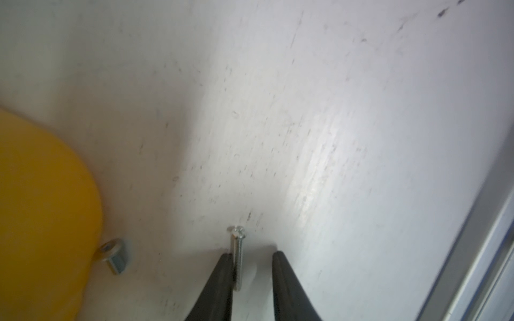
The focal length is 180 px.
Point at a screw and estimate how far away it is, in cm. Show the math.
Position in the image: (238, 232)
Opposite edges: (238, 226), (240, 288)
Size in the image = sqrt((240 - 238)**2 + (288 - 226)**2) = 62 px
Physical size ~ 3.2 cm
Distance = focal length * physical size / size in the image = 180 * 3.2 / 62 = 9.3 cm
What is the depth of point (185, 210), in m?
0.091
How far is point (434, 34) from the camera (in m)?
0.084
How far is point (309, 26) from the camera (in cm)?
8.2
